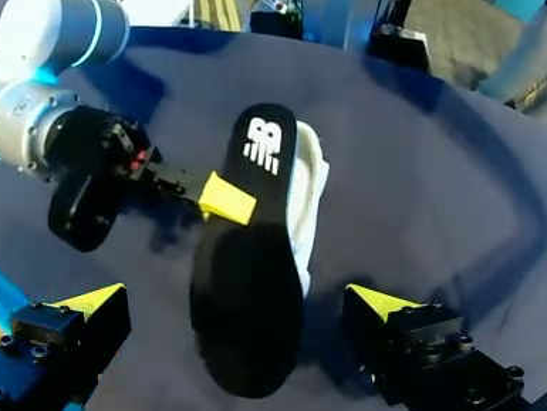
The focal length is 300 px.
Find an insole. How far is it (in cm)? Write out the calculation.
Location: (245, 286)
Endpoints: (196, 251), (291, 251)
Size in pixels = 291 - 196 = 95 px
Actual size ~ 7.1 cm
Depth = focal length * actual size / size in pixels = 300 * 7.1 / 95 = 22.4 cm
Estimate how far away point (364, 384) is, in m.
0.333
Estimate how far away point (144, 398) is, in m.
0.371
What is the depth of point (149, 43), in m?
0.594
